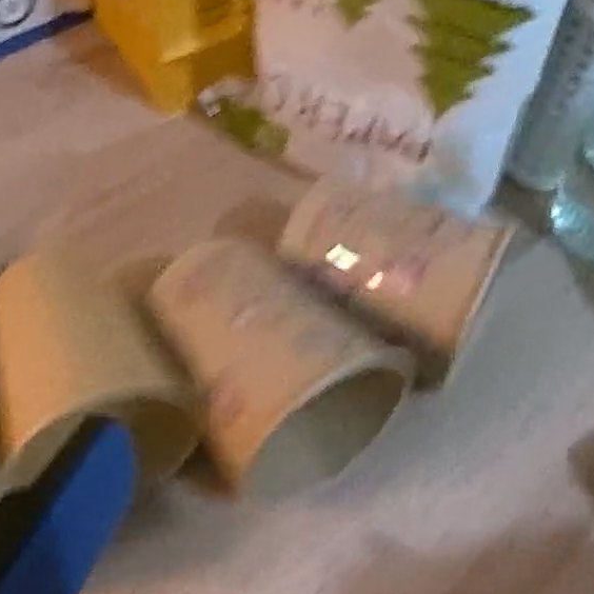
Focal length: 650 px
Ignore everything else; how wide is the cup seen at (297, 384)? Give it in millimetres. 63 millimeters
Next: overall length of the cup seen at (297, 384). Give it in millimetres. 100 millimeters
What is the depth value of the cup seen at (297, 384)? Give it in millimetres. 189 millimeters
